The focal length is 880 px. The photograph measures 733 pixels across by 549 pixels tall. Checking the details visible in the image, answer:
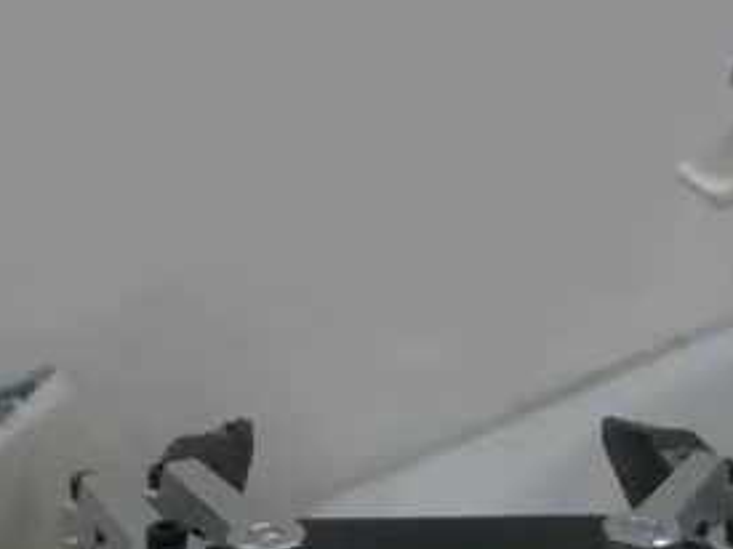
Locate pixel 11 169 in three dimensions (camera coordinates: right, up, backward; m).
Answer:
(-0.307, 0.092, -0.759)

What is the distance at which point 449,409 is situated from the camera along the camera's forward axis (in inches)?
29.78

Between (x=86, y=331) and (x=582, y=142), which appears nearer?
(x=582, y=142)

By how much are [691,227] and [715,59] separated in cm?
13.2

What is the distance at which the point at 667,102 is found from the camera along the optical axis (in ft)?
2.204

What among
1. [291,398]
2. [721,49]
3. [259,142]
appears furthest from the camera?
[291,398]

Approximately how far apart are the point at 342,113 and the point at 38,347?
349 mm

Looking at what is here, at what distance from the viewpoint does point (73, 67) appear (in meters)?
0.731

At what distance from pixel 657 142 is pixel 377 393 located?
1.022 feet

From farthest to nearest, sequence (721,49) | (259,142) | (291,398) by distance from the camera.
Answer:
(291,398) → (259,142) → (721,49)

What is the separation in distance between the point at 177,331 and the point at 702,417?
17.15 inches

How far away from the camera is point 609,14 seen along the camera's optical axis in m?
0.662

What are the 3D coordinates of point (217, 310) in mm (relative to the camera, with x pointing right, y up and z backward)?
(-129, -30, -765)

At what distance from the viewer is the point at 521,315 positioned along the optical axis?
0.729 m

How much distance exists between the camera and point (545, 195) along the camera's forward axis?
0.703 meters

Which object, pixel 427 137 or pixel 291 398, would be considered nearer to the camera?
pixel 427 137

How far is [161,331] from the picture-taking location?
2.547 feet

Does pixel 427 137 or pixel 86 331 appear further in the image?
pixel 86 331

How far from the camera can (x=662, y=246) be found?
69.9cm

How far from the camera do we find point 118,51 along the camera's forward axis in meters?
0.722

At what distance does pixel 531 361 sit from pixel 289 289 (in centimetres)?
21.3

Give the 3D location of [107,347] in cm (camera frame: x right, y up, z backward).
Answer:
(-23.0, -6.4, -78.8)

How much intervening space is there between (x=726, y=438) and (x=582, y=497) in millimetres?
97
